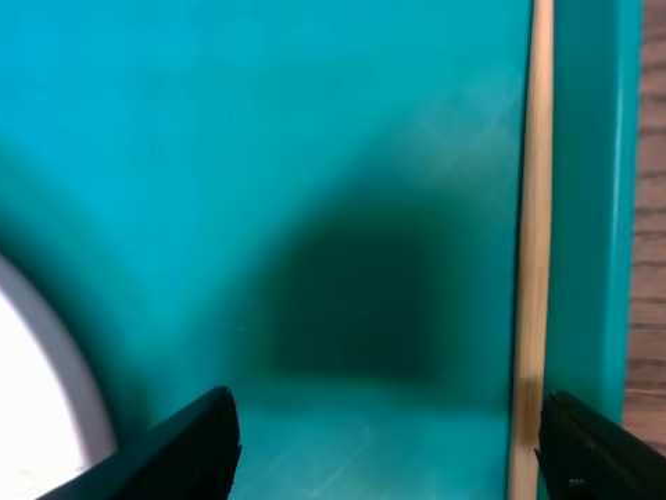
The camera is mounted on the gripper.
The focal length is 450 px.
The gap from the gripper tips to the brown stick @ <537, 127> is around 2.9 inches.
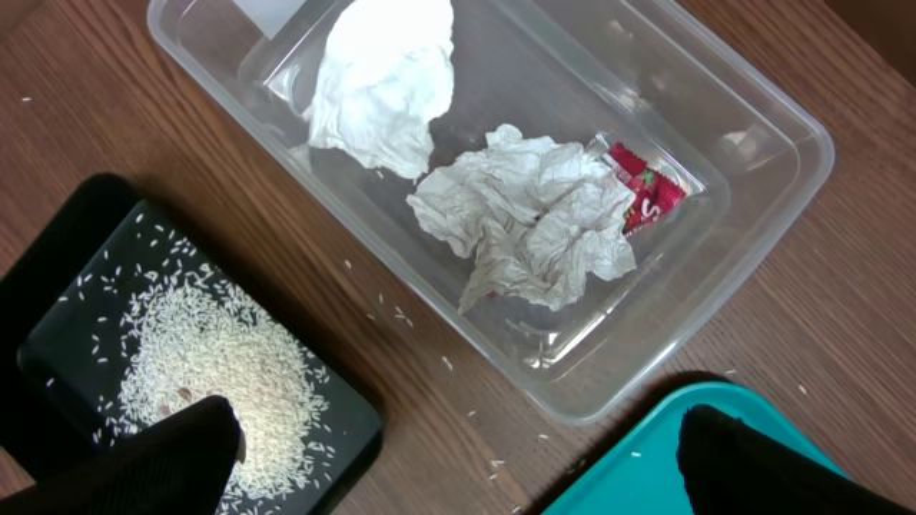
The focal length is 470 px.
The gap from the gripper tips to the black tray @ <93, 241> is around 14.5 inches.
